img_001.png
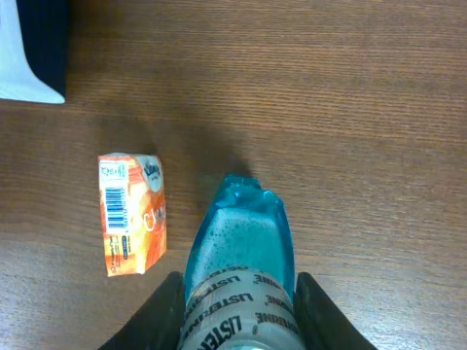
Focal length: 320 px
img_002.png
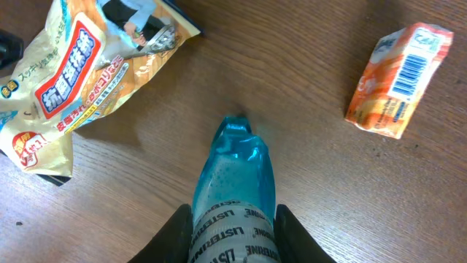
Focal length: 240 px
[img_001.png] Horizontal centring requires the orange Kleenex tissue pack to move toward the right.
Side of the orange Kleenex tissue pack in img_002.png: right.
